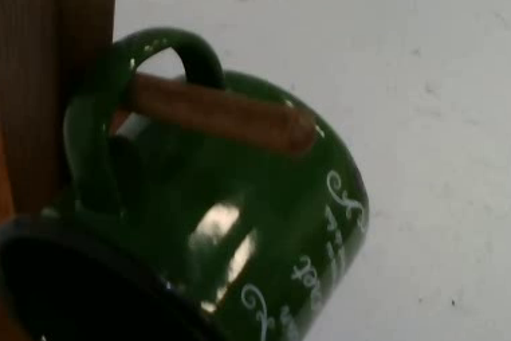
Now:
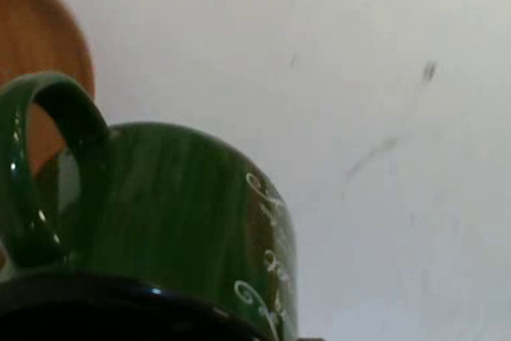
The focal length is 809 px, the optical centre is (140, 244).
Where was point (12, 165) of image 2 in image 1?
moved
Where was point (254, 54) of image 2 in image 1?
[413, 278]
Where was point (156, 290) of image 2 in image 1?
moved
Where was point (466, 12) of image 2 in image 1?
out of view
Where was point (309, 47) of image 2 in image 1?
[478, 286]
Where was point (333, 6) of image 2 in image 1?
[510, 246]
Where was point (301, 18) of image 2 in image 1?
[472, 250]
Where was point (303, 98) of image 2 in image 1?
out of view
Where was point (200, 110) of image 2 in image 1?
[342, 328]
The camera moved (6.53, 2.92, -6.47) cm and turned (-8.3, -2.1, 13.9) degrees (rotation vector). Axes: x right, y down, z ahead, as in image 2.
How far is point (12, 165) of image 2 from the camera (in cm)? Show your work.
Same point in image 1: it moved, so can't triangulate
Depth by eye ≈ 13.3 cm
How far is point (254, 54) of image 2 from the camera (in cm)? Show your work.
Same point in image 1: (413, 278)
Lens distortion: small
Without the rotation = (413, 278) rotated by (8.3, 2.1, -13.9) degrees = (435, 89)
Disparity in x = 435 − 254 = 181 px
Pixels from centre = 435 − 140 = 295 px
Depth = (focal length × move right − pixels from centre × move ahead) ÷ disparity = (809 × 6.53 − 295 × (-6.47)) ÷ 181 = (5282.77 − (-1908.65)) ÷ 181 = 7191.42 ÷ 181 = 39.7 cm
